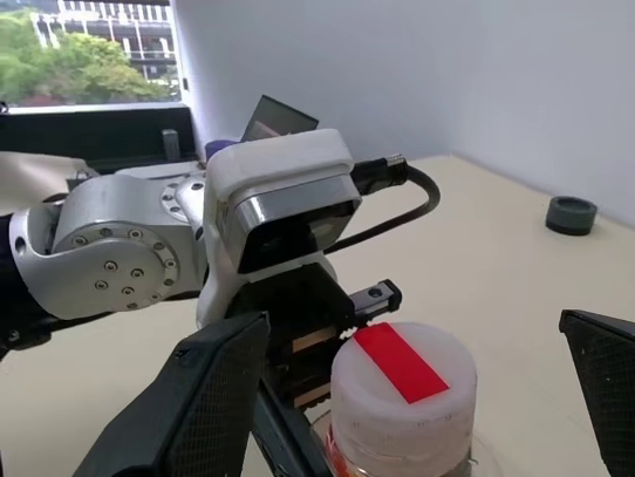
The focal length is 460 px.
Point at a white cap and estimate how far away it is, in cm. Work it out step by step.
Location: (403, 397)
Edge pixels: (332, 403), (475, 403)
Size in pixels = 475 - 332 = 143 px
Real size ≈ 3.7 cm
Distance = focal length * real size / size in pixels = 460 * 3.7 / 143 = 11.9 cm
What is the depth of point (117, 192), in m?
0.225
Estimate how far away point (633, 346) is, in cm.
7.8
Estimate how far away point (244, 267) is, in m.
0.159
